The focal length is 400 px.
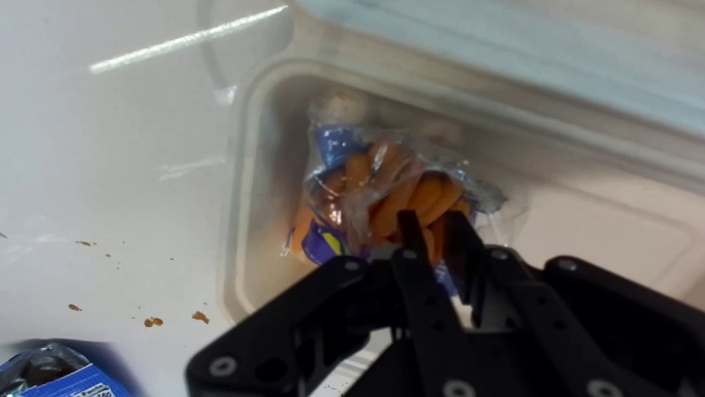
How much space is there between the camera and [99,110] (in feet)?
0.693

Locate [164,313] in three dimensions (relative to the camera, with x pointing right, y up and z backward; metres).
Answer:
(-0.139, -0.085, -0.302)

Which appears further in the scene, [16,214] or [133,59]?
[16,214]

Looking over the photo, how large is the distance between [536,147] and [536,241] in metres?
0.053

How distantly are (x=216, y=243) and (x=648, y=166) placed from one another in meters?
0.226

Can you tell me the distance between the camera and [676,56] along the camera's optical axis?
144 millimetres

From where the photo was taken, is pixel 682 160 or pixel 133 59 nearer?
pixel 682 160

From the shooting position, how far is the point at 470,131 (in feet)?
0.577

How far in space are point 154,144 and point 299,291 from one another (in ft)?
0.496

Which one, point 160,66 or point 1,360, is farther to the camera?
point 1,360

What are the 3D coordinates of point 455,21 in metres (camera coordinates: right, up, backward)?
(0.039, 0.066, -0.153)

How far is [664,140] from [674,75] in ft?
0.088

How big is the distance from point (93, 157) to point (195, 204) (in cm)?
6.2

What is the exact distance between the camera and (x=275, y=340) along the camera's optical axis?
0.090 metres

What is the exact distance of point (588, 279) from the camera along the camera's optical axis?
112mm

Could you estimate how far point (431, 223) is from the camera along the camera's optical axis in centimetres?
17.2

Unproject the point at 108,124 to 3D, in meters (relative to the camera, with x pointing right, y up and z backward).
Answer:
(-0.129, 0.039, -0.215)

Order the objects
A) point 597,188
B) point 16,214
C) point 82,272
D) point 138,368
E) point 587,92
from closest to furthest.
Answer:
1. point 587,92
2. point 597,188
3. point 16,214
4. point 82,272
5. point 138,368

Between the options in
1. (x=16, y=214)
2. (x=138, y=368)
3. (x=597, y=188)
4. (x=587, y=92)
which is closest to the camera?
(x=587, y=92)

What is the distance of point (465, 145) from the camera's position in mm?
180

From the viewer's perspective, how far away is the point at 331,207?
175 mm

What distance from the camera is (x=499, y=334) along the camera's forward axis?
9.4 cm

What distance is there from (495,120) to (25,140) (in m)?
0.256
